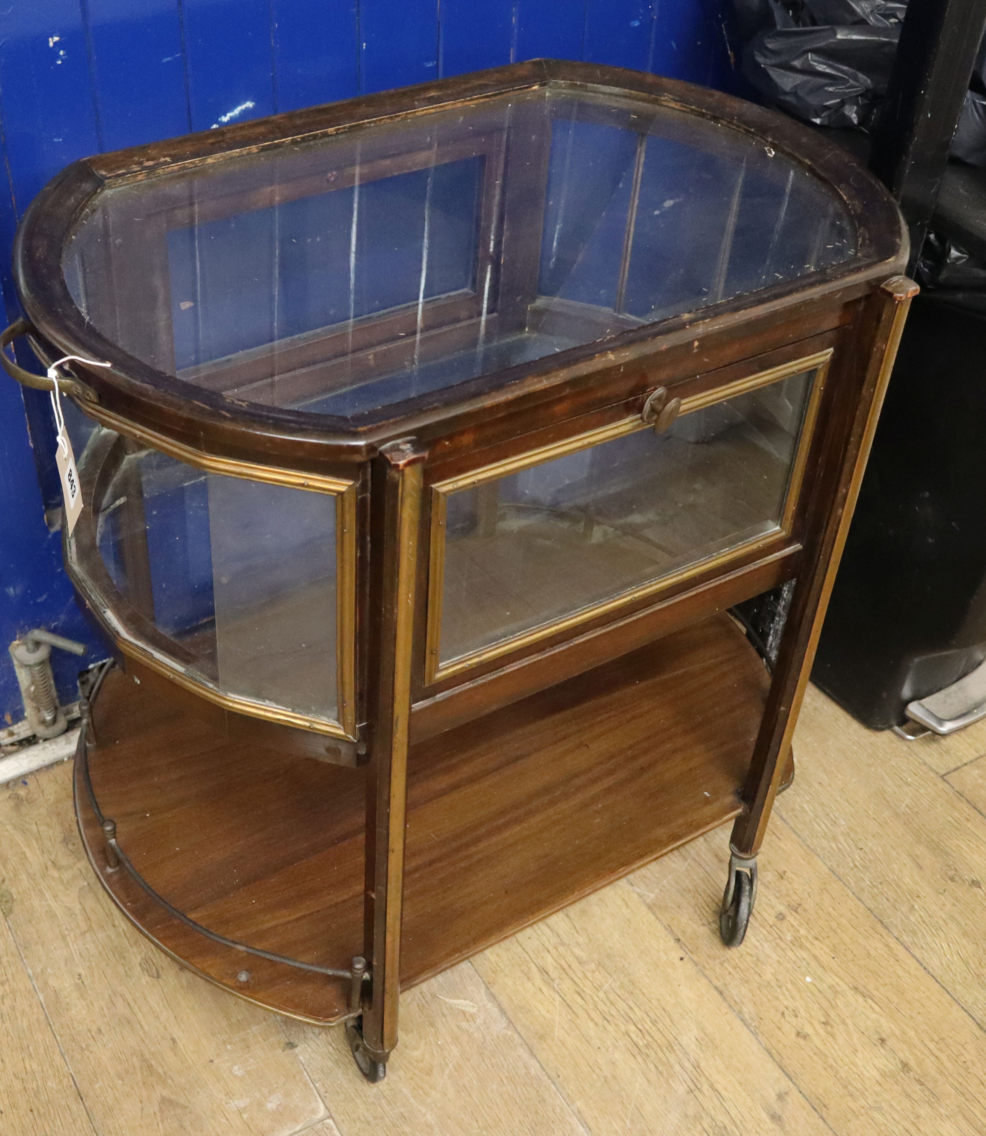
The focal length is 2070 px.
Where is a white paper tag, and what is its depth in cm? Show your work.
Pixel: (66, 444)
Opposite edges: (64, 356), (71, 535)
Size in pixels = √((71 − 64)² + (535 − 356)²) = 179 px
Real size ≈ 13.2 cm
Distance = focal length × real size ÷ size in pixels = 2070 × 13.2 ÷ 179 = 152.6 cm
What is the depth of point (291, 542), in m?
1.556
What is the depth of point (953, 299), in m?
1.877
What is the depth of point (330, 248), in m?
1.690
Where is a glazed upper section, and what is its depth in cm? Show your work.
Pixel: (432, 246)
Opposite edges: (23, 300), (876, 184)
Size in pixels = √((876 − 23)² + (300 − 184)²) = 861 px
Real size ≈ 69.9 cm
Distance = focal length × real size ÷ size in pixels = 2070 × 69.9 ÷ 861 = 168.1 cm
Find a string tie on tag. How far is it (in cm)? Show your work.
Pixel: (58, 393)
Opposite edges: (61, 451), (74, 356)
Size in pixels = √((74 − 61)² + (451 − 356)²) = 96 px
Real size ≈ 7.0 cm
Distance = focal length × real size ÷ size in pixels = 2070 × 7.0 ÷ 96 = 150.9 cm
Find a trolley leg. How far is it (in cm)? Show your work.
Pixel: (814, 600)
Opposite edges: (723, 936), (901, 277)
Size in pixels = √((901 − 723)² + (936 − 277)²) = 683 px
Real size ≈ 57.5 cm
Distance = focal length × real size ÷ size in pixels = 2070 × 57.5 ÷ 683 = 174.3 cm
